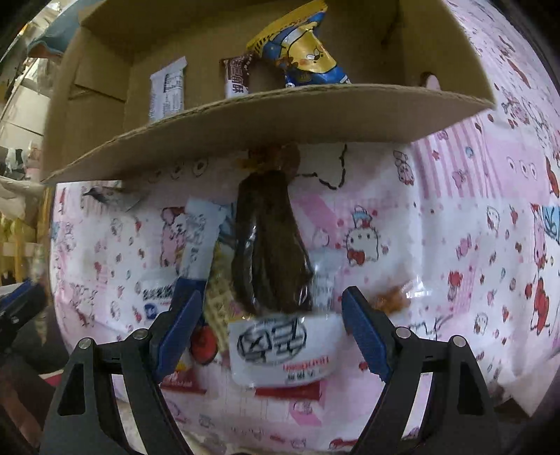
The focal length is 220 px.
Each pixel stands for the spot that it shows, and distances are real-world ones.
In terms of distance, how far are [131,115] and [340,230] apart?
0.760ft

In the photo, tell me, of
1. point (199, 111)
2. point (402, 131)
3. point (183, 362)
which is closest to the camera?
point (199, 111)

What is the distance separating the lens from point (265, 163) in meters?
0.150

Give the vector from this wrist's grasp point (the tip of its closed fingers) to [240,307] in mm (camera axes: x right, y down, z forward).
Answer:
(-21, 13, 6)

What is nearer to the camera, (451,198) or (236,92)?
(451,198)

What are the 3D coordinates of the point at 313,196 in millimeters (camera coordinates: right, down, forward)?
(28, -24, 140)

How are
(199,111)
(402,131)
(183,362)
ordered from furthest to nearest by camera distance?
1. (183,362)
2. (402,131)
3. (199,111)

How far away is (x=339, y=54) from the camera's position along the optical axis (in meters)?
0.126

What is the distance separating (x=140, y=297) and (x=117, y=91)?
8.70 inches

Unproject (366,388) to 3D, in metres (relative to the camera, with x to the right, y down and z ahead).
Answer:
(0.065, 0.107, 0.108)

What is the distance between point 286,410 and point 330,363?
0.205ft

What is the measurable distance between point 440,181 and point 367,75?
3.88 inches

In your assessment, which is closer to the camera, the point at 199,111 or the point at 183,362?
the point at 199,111

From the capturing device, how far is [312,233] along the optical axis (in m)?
0.138

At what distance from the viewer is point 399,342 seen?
0.212ft

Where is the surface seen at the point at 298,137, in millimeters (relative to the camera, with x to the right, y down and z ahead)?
(17, -58, 123)

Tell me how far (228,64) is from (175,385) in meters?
0.254

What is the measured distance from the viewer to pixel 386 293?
0.384ft

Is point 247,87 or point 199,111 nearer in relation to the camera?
point 199,111

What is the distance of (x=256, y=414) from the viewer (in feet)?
0.400

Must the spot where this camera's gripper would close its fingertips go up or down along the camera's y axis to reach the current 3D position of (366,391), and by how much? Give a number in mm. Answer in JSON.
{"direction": "down", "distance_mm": 73}

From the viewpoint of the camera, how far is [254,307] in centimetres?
12.5

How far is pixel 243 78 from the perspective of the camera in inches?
5.37

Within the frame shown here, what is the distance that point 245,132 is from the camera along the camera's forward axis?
99 mm

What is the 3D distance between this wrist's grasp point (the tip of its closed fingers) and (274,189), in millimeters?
63

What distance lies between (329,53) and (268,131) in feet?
0.363

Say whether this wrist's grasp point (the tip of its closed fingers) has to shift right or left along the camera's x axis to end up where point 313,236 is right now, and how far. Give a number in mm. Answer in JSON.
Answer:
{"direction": "right", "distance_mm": 26}
